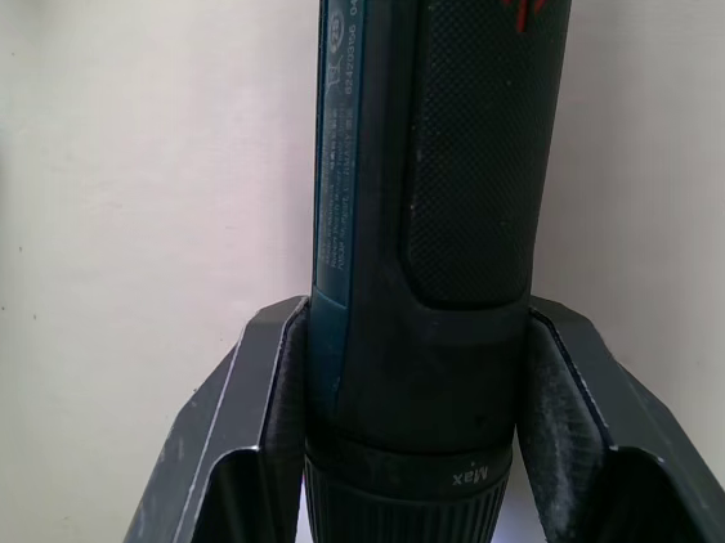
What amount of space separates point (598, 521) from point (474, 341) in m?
0.03

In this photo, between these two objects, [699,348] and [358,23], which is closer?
[358,23]

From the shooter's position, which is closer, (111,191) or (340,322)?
(340,322)

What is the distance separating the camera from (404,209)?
6.8 centimetres

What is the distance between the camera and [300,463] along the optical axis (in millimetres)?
78

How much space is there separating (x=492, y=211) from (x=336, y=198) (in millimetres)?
22

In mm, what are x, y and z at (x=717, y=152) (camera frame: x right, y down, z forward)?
(66, -22, 92)

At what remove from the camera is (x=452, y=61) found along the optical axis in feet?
0.21

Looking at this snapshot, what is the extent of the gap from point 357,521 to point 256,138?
7.9 centimetres

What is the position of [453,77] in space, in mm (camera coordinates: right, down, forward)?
(12, -24, 64)

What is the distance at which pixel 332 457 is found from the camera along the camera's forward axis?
3.19 inches

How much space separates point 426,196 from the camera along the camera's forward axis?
0.07 meters

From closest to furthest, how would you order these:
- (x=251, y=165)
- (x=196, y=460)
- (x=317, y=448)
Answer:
(x=196, y=460) → (x=317, y=448) → (x=251, y=165)

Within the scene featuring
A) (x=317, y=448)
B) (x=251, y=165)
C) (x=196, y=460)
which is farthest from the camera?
(x=251, y=165)

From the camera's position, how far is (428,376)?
2.86 inches

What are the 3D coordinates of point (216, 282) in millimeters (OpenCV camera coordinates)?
(-35, 3, 122)

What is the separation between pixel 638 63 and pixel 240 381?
0.09m

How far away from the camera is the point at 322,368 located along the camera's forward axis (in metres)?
0.08

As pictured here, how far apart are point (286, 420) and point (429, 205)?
0.114 feet

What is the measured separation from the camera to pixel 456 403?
2.93 inches

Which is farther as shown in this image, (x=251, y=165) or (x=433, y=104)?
(x=251, y=165)

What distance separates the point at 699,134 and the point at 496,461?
71mm

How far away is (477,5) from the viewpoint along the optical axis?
0.06 meters
